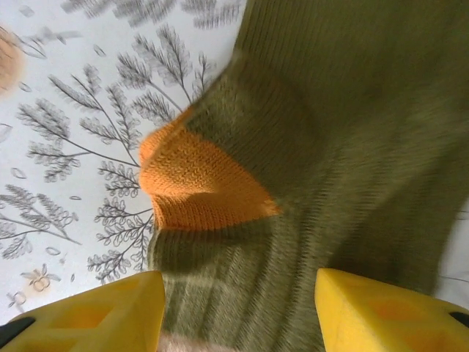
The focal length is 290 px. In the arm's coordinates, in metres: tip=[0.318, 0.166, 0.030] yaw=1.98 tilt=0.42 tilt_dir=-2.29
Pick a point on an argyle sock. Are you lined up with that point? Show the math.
Argyle sock: pixel (321, 155)
Going straight down, the gripper lands at: (242, 280)
Gap right in the picture ≈ 0.027 m
Gap up in the picture ≈ 0.042 m
Picture right, in the arm's axes = (cos(yaw), sin(yaw)) = (cos(1.98), sin(1.98)) = (-0.398, 0.917)
Picture up, in the arm's axes = (-sin(yaw), cos(yaw)) = (-0.917, -0.398)
Move = gap right · picture right + gap up · picture up = 0.027 · (-0.398, 0.917) + 0.042 · (-0.917, -0.398) = (-0.049, 0.008) m
New position = tip + move = (0.318, 0.166) + (-0.049, 0.008) = (0.269, 0.174) m
Distance to move = √((-0.049)² + 0.008²) = 0.050 m
Lined up (within 0.02 m)? 0.050 ≥ 0.02, so no
